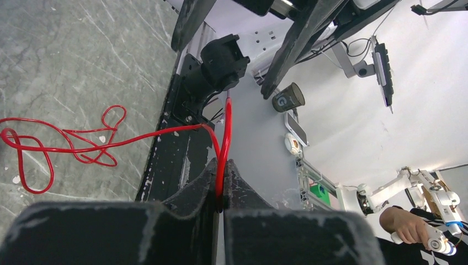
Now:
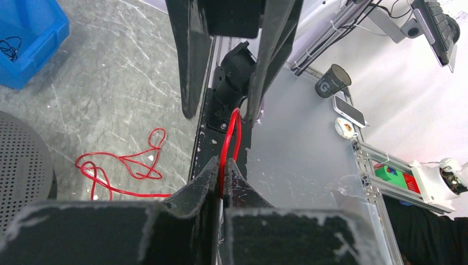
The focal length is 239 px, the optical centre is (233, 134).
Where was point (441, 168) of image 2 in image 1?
[357, 192]
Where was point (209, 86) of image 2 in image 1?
[177, 72]
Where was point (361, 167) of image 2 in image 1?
[300, 182]
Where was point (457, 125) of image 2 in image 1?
[363, 157]
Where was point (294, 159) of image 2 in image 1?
[250, 166]
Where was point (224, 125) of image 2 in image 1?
[189, 118]
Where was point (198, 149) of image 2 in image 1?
[158, 139]
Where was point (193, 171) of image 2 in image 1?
[151, 163]
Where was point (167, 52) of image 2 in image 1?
[136, 21]
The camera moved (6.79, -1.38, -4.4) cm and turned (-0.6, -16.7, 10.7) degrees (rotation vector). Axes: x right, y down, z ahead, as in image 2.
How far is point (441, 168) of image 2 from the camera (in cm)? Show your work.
Match in image 1: (357, 192)
Lens distortion: small
Without the rotation = (357, 192) rotated by (0.6, 16.7, -10.7) degrees = (476, 166)
Shift in x = 476 - 441 = 35 px
Pixels from centre = 476 - 233 = 243 px
Depth = (focal length * move right - pixels from centre * move ahead) / shift = (239 * 6.79 - 243 * (-4.4)) / 35 = (1622.81 - (-1069.2)) / 35 = 2692.01 / 35 = 76.9 cm
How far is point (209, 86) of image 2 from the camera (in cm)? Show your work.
Match in image 1: (177, 72)
Lens distortion: small
Without the rotation = (177, 72) rotated by (0.6, 16.7, -10.7) degrees = (237, 76)
Shift in x = 237 - 209 = 28 px
Pixels from centre = 237 - 233 = 4 px
Depth = (focal length * move right - pixels from centre * move ahead) / shift = (239 * 6.79 - 4 * (-4.4)) / 28 = (1622.81 - (-17.6)) / 28 = 1640.41 / 28 = 58.6 cm
